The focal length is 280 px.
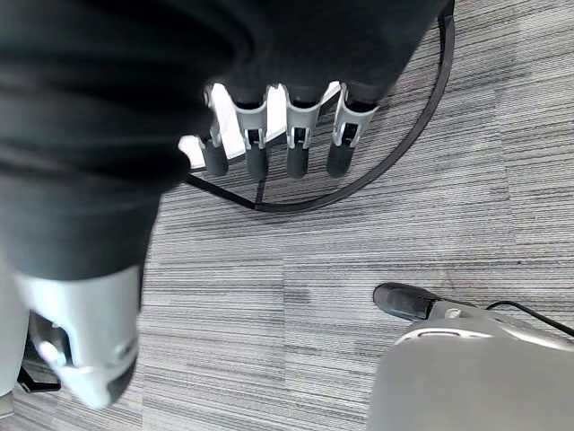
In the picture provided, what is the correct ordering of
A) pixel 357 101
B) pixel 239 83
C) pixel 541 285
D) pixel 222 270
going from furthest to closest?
pixel 222 270, pixel 541 285, pixel 357 101, pixel 239 83

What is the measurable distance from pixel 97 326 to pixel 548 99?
70.2 cm

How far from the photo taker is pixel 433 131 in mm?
539

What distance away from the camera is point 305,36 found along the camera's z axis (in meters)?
0.067

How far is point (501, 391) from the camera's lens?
11.5 cm

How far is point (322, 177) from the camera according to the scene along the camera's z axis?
61.8cm

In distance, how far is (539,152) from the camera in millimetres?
484

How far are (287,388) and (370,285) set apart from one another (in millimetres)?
295

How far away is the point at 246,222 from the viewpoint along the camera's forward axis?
0.695 meters

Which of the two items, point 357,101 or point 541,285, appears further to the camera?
point 541,285

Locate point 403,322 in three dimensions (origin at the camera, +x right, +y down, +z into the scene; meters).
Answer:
(0.252, 0.182, 0.552)

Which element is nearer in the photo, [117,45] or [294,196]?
[117,45]

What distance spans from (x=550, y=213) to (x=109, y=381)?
654 mm

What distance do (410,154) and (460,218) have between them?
15.0 centimetres

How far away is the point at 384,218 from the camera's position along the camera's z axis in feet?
1.863

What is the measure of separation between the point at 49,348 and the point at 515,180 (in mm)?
652

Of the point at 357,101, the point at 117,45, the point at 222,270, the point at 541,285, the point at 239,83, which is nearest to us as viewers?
the point at 117,45

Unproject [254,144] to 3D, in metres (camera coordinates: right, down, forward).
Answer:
(-0.012, -0.052, 0.173)

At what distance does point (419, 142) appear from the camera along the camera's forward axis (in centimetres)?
54.7

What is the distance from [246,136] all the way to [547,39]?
643 mm

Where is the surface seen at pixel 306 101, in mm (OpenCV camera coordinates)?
(15, -57, 126)

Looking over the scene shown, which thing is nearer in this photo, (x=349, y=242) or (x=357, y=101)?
(x=357, y=101)

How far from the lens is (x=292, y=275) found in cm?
64.2
